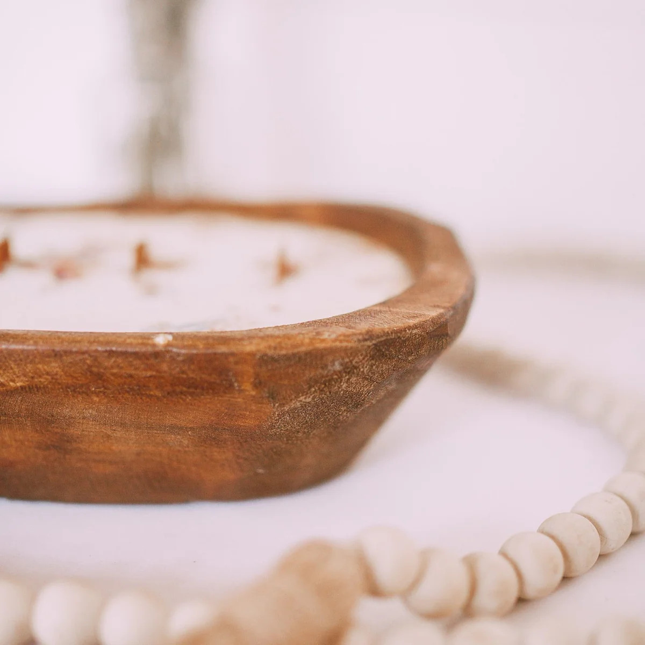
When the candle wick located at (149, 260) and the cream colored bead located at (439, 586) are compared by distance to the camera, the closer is the cream colored bead.
